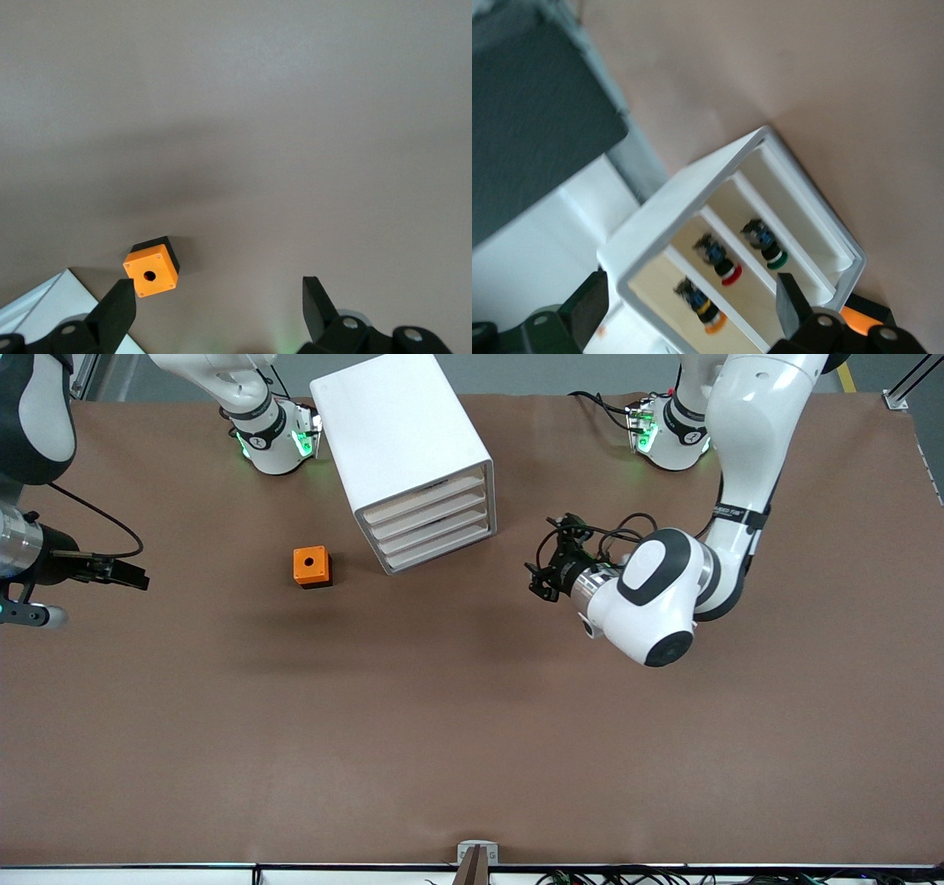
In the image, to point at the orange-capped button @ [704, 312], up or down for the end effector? down
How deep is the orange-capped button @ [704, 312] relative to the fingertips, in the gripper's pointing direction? roughly 20.0 centimeters
